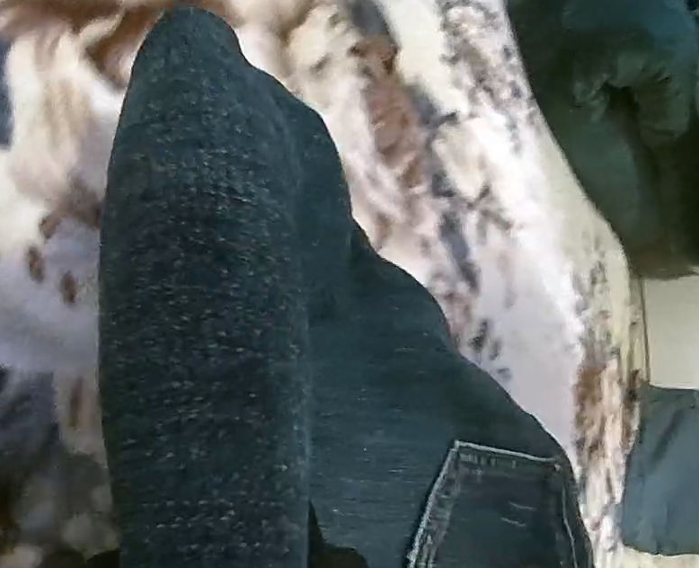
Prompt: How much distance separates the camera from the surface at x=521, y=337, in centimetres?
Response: Maybe 42.8cm.

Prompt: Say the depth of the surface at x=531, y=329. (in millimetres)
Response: Roughly 448mm.

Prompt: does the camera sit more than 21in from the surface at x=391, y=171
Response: nope

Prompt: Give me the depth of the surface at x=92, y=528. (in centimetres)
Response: 14.5cm, roughly.

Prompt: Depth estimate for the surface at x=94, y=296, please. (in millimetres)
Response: Depth: 164mm.

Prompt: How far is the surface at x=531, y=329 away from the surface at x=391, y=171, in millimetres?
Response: About 204mm.

